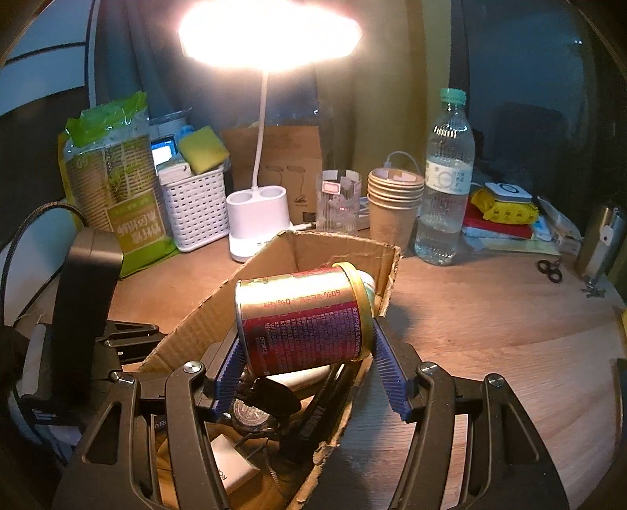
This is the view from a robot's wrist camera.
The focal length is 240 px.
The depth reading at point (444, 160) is 23.4 cm.
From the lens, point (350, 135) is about 42.1 cm away.
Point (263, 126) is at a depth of 28.3 cm.
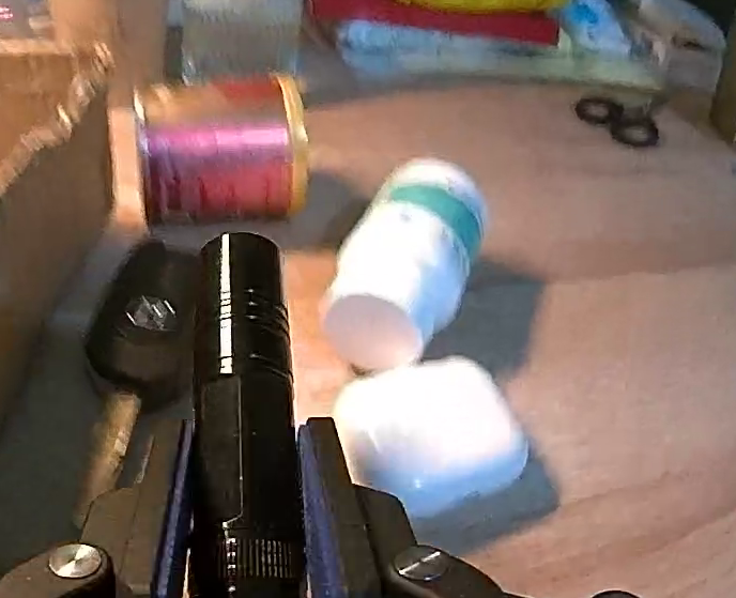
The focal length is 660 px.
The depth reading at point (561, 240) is 29.4 cm.
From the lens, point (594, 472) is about 20.2 cm away.
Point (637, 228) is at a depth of 31.4 cm.
